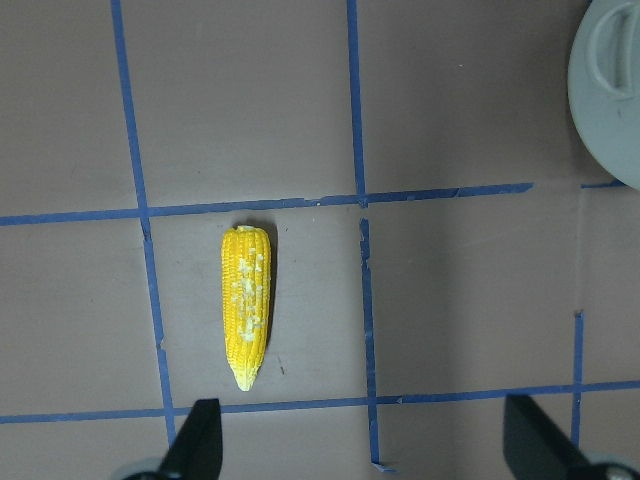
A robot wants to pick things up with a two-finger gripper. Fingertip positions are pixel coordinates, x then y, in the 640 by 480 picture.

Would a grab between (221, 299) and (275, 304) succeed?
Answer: Yes

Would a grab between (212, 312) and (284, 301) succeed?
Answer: Yes

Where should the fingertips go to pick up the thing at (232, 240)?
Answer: [[217, 307], [279, 309]]

